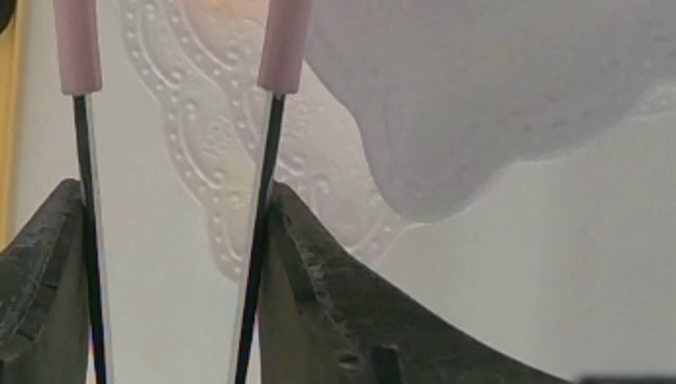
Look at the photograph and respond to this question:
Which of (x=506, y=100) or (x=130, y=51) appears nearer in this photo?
(x=506, y=100)

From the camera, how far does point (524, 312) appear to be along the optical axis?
17.71 inches

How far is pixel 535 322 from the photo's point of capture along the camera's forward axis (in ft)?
1.481

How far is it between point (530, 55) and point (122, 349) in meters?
0.303

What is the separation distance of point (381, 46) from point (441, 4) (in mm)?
15

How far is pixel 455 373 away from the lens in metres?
0.076

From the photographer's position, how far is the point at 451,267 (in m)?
0.442

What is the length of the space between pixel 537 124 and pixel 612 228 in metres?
0.298

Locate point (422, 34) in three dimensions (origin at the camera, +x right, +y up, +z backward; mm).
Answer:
(16, 31, -170)

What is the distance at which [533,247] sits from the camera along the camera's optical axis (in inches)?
17.64

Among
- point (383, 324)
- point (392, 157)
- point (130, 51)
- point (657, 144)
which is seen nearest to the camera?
point (383, 324)

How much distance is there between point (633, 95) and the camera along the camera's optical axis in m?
0.174

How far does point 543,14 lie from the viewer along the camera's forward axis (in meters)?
0.174

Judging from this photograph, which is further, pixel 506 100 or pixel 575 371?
pixel 575 371

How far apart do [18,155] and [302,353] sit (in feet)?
1.157

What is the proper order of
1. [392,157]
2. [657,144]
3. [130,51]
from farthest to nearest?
[657,144], [130,51], [392,157]

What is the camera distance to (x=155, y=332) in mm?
420

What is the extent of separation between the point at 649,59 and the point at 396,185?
0.181 ft

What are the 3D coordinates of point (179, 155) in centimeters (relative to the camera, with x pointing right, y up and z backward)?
(-7.9, 1.8, -41.5)

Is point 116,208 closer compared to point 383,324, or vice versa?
point 383,324

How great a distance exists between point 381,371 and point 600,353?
1.336 ft

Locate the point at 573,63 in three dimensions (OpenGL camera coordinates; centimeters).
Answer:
(4.5, 2.6, -17.4)

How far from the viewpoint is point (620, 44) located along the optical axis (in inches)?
6.89
